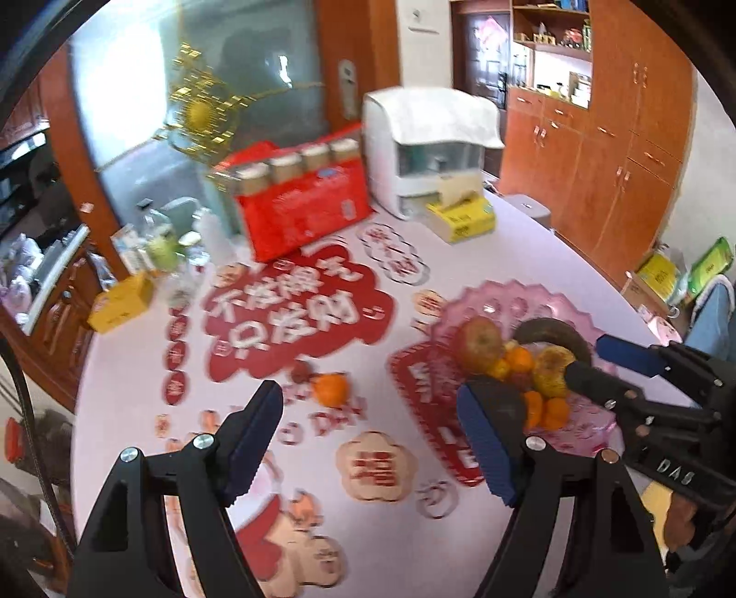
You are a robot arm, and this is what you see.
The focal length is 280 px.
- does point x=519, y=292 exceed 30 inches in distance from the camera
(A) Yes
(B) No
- B
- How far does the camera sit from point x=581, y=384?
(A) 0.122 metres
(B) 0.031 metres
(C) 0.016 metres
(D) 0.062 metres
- A
